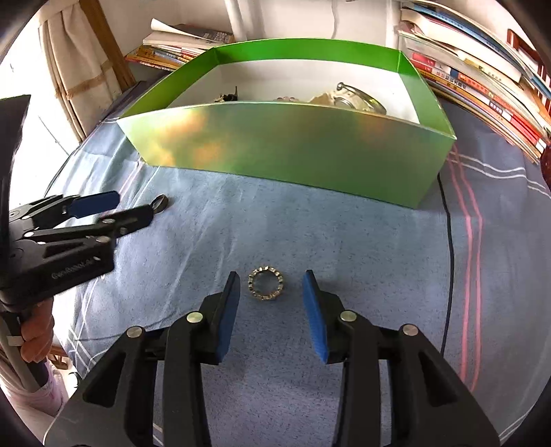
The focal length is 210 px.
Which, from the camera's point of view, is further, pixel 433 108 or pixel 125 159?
pixel 125 159

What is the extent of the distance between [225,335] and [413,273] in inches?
4.84

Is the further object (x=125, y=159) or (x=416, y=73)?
(x=125, y=159)

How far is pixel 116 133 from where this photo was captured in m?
0.30

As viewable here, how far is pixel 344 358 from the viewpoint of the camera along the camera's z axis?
0.06 m

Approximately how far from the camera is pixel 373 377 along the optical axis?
45mm

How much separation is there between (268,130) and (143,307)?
15.9 centimetres

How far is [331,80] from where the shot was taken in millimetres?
241

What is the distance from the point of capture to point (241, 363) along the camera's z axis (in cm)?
10.8

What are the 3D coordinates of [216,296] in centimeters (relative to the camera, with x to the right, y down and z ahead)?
(-2.6, 3.4, 9.2)

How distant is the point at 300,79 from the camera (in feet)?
0.84

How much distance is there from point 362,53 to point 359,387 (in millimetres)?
318

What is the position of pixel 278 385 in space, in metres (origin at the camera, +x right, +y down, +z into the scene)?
(0.003, 0.096, 0.098)

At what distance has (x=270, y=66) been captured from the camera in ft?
0.82

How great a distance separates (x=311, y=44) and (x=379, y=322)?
12.30 inches

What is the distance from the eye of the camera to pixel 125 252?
0.16m

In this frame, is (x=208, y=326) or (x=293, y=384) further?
(x=293, y=384)

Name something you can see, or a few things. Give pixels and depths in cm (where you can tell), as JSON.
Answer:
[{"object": "green box", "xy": [293, 151], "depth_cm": 13.7}, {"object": "stone-set ring", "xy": [266, 283]}]
